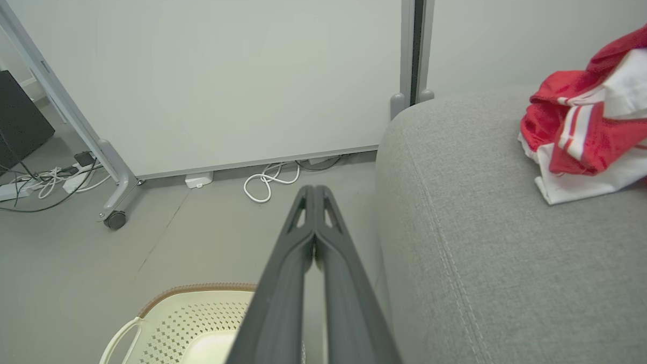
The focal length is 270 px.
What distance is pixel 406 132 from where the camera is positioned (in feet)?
1.311

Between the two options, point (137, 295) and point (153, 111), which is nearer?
point (137, 295)

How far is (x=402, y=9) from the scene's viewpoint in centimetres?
59.4

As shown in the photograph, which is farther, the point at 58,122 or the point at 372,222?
the point at 58,122

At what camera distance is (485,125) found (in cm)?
33.5

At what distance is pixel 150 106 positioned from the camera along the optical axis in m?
0.747

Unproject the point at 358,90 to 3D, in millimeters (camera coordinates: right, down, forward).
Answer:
(95, -251, 719)

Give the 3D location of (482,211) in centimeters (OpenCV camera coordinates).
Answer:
(14.7, 2.8, 24.4)

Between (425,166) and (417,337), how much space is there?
0.614 ft

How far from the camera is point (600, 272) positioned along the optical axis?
177 mm

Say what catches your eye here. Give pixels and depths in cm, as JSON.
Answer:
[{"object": "basket", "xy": [188, 326], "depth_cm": 49.1}, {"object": "seat", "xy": [484, 229], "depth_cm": 23.1}, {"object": "clothing", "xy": [591, 122], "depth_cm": 20.1}]

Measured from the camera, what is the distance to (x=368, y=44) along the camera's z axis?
0.643m

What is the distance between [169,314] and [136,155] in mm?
633

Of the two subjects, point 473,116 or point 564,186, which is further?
point 473,116

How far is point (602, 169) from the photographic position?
0.630 feet

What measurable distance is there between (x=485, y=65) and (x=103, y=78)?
1027 millimetres

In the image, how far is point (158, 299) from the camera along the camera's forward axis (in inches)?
17.37

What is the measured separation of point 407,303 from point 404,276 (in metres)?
0.027
